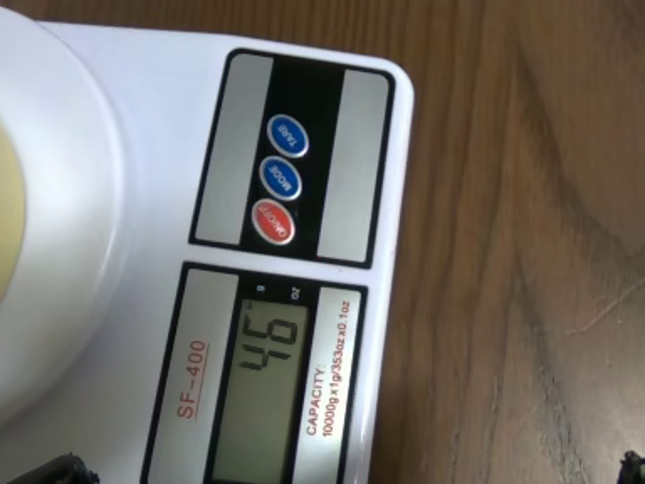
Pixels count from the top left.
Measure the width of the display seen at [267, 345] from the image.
Around 0.8 inches
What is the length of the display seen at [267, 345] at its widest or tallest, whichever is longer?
Around 2.0 inches
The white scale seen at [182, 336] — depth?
Around 6.3 inches
